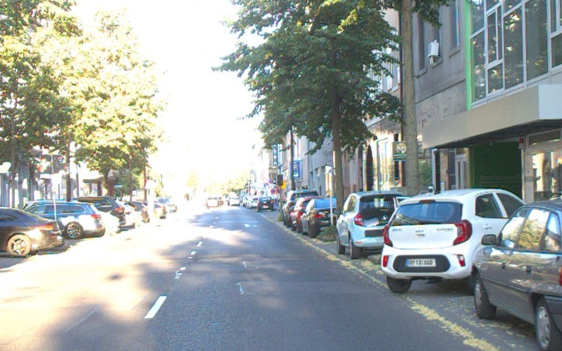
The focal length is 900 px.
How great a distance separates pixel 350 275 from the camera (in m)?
17.7

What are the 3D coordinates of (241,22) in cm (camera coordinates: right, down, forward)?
(-135, -498, 3088)

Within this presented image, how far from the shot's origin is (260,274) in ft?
59.0

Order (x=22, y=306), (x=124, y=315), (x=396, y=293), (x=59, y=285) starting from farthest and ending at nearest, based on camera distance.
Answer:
1. (x=59, y=285)
2. (x=396, y=293)
3. (x=22, y=306)
4. (x=124, y=315)

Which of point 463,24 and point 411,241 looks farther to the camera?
point 463,24

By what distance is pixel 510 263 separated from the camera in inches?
385

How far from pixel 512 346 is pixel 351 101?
23295mm

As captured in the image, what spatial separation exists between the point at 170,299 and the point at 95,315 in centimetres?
179

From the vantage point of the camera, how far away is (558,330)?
850 centimetres

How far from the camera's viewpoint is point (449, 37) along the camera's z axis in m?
29.0

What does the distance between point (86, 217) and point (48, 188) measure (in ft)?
80.1

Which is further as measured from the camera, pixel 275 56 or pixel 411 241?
pixel 275 56

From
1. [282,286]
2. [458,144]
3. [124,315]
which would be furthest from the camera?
[458,144]

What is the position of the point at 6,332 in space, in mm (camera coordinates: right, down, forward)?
(-3259, 1785, 10602)

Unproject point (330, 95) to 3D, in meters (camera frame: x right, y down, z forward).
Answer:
(1.79, -2.77, 32.85)

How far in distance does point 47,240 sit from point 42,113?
5338 millimetres

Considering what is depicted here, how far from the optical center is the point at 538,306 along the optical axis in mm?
9037

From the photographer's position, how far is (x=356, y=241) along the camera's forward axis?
21199 mm

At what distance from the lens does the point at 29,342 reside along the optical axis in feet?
32.2

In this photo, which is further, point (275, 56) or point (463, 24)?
point (275, 56)

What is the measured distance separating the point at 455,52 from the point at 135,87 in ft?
82.3

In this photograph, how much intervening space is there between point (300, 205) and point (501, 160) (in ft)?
46.0

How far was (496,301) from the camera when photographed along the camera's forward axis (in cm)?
1073
